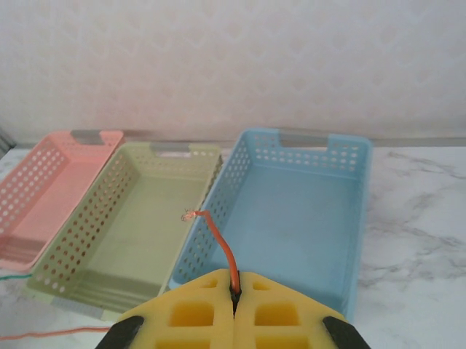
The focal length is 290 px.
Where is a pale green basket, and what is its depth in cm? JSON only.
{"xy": [109, 261], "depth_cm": 47.6}
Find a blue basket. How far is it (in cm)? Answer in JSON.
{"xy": [285, 203], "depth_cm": 48.1}
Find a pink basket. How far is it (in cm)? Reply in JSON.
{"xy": [42, 190], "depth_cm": 62.0}
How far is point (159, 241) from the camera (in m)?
0.482
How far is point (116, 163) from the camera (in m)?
0.534
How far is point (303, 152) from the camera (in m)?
0.486
